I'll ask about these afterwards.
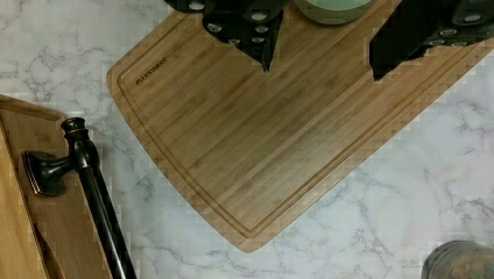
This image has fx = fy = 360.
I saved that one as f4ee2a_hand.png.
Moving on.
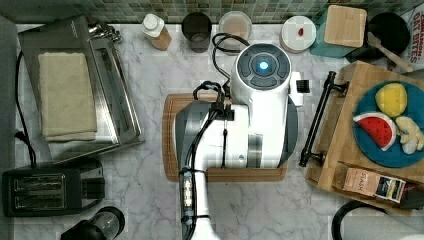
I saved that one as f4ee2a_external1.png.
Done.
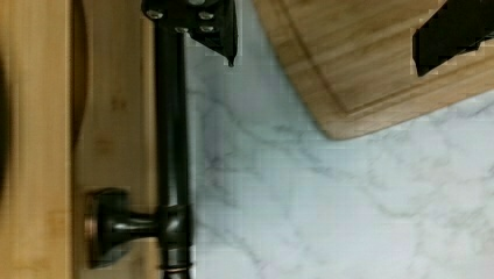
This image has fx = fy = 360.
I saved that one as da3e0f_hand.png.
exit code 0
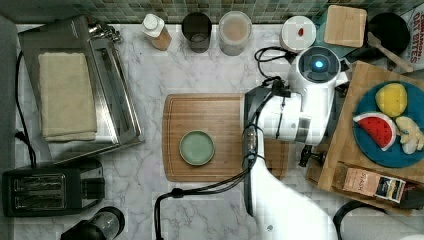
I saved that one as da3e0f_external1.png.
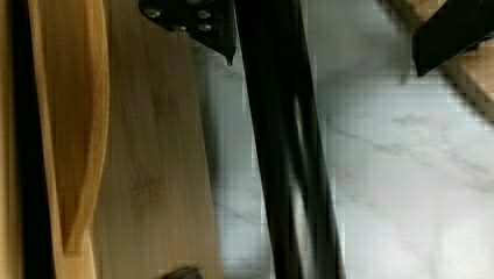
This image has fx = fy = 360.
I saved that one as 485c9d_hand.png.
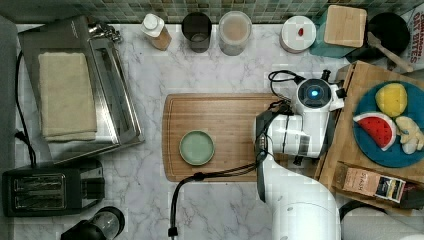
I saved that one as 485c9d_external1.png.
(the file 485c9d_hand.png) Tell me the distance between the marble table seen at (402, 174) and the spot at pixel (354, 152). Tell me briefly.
Approximately 1.0 inches.
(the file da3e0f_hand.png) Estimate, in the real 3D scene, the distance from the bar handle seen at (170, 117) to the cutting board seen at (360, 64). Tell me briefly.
That's roughly 6.4 inches.
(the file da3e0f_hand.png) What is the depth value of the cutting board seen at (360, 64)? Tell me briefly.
Roughly 11.8 inches.
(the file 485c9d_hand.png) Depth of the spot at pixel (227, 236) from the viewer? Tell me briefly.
Around 8.0 inches.
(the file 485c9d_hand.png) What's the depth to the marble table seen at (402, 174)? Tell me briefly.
It's 7.4 inches away.
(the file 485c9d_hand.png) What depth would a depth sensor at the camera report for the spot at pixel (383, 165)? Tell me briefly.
Close to 7.5 inches.
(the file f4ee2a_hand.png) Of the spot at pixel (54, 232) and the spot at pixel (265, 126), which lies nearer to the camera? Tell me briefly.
The spot at pixel (54, 232) is the nearer one.
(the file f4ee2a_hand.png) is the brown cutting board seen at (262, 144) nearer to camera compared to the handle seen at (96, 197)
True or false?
false
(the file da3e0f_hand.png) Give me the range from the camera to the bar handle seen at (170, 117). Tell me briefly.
The camera is 9.7 inches from the bar handle seen at (170, 117).
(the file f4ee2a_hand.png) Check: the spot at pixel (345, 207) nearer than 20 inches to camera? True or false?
true
